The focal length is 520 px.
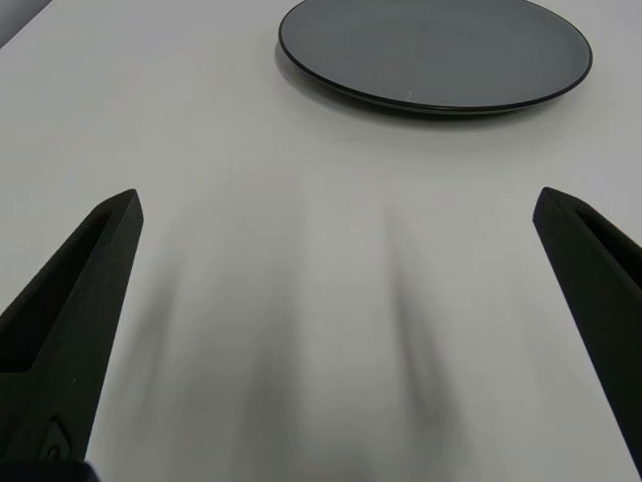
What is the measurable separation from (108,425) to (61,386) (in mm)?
128

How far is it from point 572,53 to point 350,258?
0.828ft

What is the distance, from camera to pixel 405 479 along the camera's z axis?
179 mm

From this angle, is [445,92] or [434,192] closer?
[434,192]

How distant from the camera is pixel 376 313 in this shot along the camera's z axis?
23.0cm

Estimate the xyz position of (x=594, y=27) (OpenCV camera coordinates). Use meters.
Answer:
(0.243, -0.191, 0.465)

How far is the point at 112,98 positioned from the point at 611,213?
1.059ft

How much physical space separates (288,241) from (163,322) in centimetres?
7.2

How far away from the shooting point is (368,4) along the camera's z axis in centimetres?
45.3

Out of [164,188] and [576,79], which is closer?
[164,188]

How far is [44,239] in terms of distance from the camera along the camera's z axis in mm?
257

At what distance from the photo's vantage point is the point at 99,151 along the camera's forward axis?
31.1 centimetres

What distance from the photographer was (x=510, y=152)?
32.1 cm

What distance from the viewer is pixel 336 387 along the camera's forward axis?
0.204 m

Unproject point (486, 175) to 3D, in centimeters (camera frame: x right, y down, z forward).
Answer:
(9.5, -3.8, 30.4)

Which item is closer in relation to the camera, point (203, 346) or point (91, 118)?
point (203, 346)

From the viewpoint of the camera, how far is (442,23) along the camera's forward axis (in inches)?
17.38
